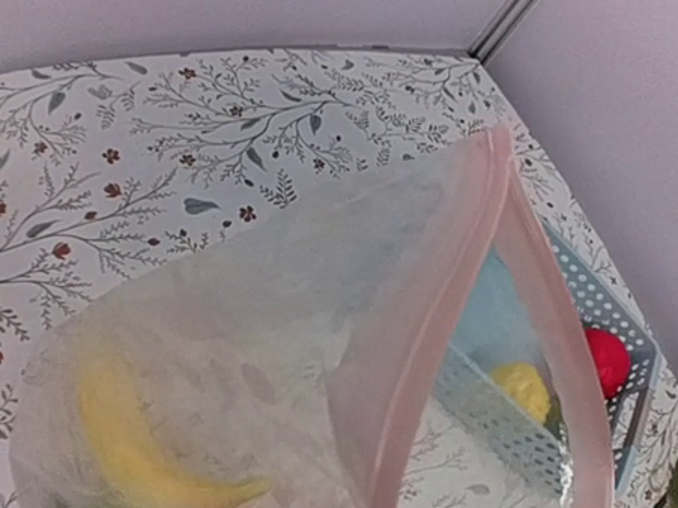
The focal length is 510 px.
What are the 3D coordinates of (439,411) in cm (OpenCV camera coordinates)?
(8.9, 14.0, 43.7)

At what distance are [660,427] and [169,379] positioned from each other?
58.8 centimetres

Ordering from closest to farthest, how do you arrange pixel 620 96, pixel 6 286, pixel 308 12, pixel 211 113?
pixel 6 286 → pixel 211 113 → pixel 308 12 → pixel 620 96

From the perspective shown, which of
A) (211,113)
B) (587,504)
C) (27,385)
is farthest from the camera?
(211,113)

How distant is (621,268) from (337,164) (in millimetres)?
488

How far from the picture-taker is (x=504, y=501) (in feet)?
1.363

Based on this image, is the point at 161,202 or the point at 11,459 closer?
the point at 11,459

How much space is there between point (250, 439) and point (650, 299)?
658 millimetres

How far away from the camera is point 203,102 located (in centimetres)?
51.9

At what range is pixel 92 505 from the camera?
0.897 ft

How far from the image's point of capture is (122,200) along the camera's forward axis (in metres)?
0.426

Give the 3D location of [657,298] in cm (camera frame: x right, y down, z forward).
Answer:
(48.4, 6.3, 67.4)

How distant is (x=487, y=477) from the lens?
0.422 metres

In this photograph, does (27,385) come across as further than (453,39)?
No

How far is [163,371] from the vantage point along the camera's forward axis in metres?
0.336

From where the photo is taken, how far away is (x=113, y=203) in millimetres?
422

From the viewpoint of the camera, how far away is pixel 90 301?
37.3 cm

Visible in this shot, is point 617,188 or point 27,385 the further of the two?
point 617,188

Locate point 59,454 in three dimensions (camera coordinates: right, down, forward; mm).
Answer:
(-191, 131, 293)

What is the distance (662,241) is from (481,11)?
0.463 meters

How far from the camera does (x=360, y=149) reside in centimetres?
57.1

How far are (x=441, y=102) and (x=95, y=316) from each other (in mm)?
527

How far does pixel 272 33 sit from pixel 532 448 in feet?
1.842
